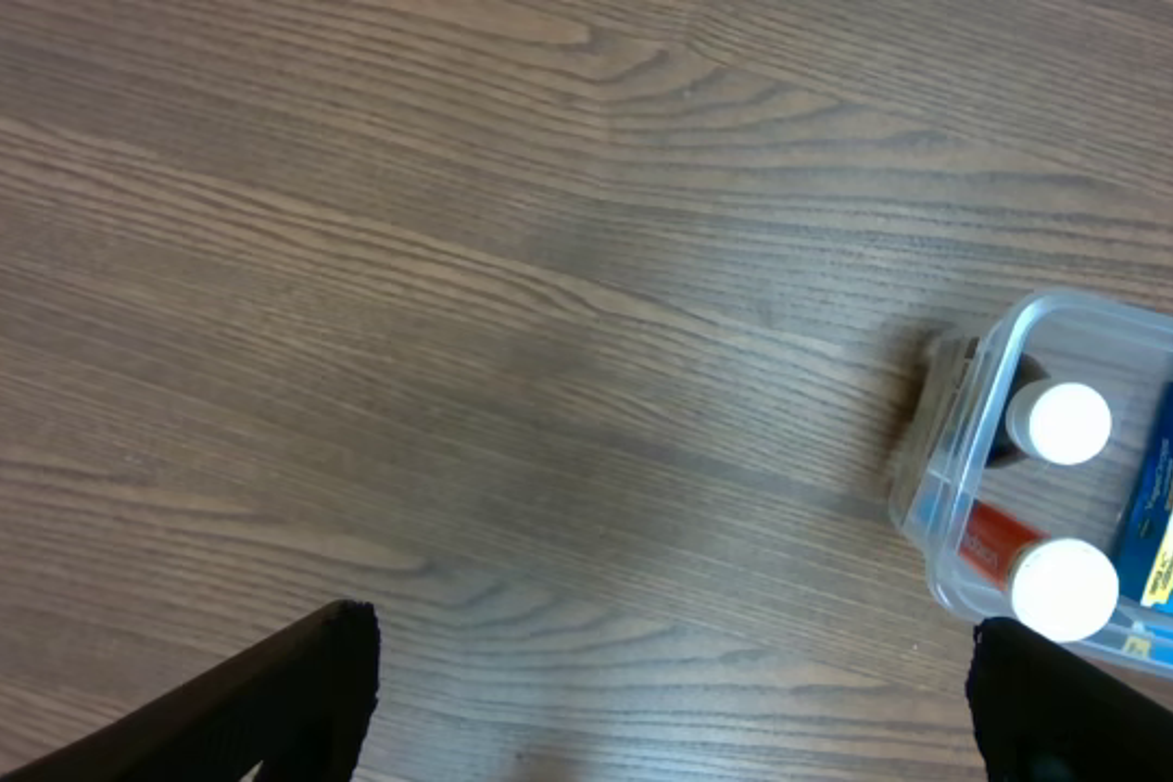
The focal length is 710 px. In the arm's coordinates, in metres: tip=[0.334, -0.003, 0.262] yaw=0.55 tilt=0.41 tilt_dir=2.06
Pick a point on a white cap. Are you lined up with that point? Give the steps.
White cap: pixel (1063, 587)
Going straight down, the gripper lands at: (656, 431)
Error right in the image ≈ 0.133 m
Error up in the image ≈ -0.036 m
Image right, in the arm's axes = (cos(yaw), sin(yaw)) = (cos(0.55), sin(0.55)) = (0.853, 0.523)
Image up, in the arm's axes = (-sin(yaw), cos(yaw)) = (-0.523, 0.853)
Move = error right * image right + error up * image up = 0.133 * (0.853, 0.523) + (-0.036) * (-0.523, 0.853) = (0.132, 0.039) m
Target = tip + move = (0.334, -0.003) + (0.132, 0.039) = (0.466, 0.036) m
Distance to move = sqrt(0.132^2 + 0.039^2) = 0.138 m
Lined up (within 0.02 m)? 0.138 >= 0.02, so no
